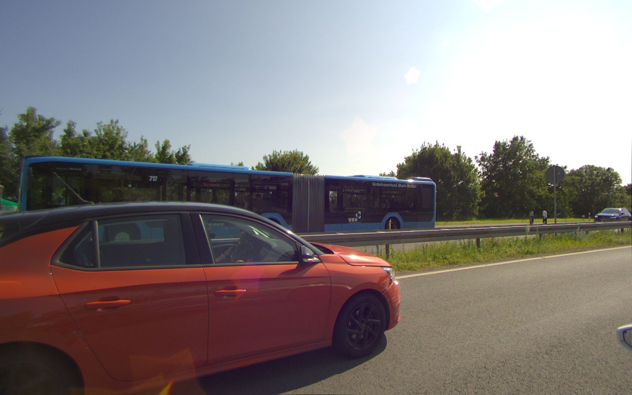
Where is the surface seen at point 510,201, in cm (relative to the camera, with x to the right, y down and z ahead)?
(2932, 26, 4963)

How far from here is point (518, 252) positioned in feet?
33.0

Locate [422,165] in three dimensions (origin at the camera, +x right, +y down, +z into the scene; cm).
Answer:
(1392, -442, 4342)

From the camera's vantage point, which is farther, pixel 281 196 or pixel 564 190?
pixel 564 190

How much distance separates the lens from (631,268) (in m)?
7.87

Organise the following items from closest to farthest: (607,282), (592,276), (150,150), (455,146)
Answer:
(607,282) < (592,276) < (150,150) < (455,146)

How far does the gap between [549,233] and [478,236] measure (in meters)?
6.41

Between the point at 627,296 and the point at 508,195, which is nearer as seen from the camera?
the point at 627,296

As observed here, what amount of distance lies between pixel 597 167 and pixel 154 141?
72.7 m

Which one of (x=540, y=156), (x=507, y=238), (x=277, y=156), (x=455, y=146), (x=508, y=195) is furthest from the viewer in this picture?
(x=540, y=156)

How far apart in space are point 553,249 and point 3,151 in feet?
87.3

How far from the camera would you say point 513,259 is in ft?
28.8

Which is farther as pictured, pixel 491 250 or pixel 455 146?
pixel 455 146

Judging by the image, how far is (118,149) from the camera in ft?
77.0

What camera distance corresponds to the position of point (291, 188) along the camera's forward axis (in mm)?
16456

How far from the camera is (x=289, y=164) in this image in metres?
38.8

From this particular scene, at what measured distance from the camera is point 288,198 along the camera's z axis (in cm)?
1453

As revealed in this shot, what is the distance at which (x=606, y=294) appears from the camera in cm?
548

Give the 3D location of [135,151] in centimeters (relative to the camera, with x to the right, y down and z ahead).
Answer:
(-1371, -345, 2429)

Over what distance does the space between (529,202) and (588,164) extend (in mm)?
24135

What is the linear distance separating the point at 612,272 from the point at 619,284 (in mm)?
1635

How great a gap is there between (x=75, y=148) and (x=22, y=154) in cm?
269

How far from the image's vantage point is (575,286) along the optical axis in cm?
598
